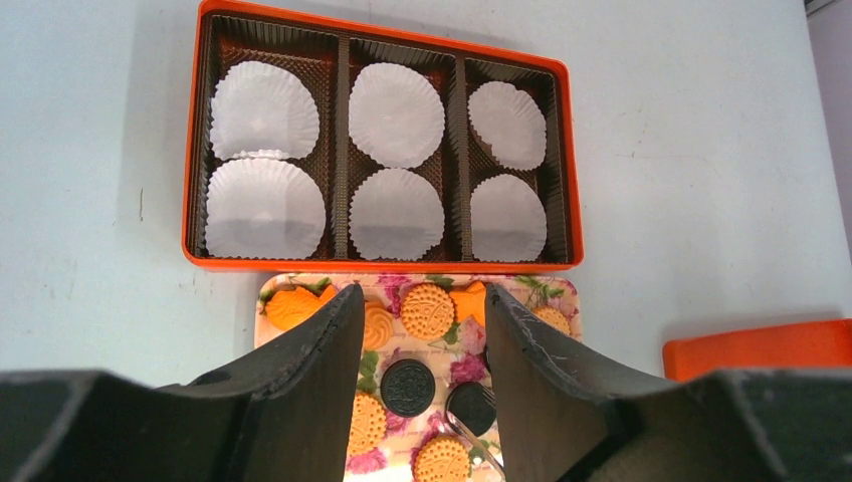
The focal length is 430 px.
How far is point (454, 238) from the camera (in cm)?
37.3
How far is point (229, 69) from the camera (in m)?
0.345
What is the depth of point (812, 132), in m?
0.614
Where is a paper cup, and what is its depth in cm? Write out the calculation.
Position in the image: (395, 100)
Edge pixels: (394, 167), (399, 66)
Span in the image = √((399 − 394)² + (167 − 66)²) = 101 px
True span ≈ 9.5 cm
Distance from the camera = focal length × true span ÷ span in the image = 430 × 9.5 ÷ 101 = 40.4 cm
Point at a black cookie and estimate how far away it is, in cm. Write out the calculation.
Position in the image: (406, 389)
Edge pixels: (387, 408), (427, 368)
Span in the image = √((427 − 387)² + (408 − 368)²) = 57 px
True span ≈ 4.5 cm
Distance from the camera = focal length × true span ÷ span in the image = 430 × 4.5 ÷ 57 = 33.9 cm
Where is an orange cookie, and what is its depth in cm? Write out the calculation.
Position in the image: (427, 310)
Edge pixels: (408, 293), (446, 332)
Span in the image = √((446 − 408)² + (332 − 293)²) = 54 px
True span ≈ 4.7 cm
Distance from the camera = focal length × true span ÷ span in the image = 430 × 4.7 ÷ 54 = 37.4 cm
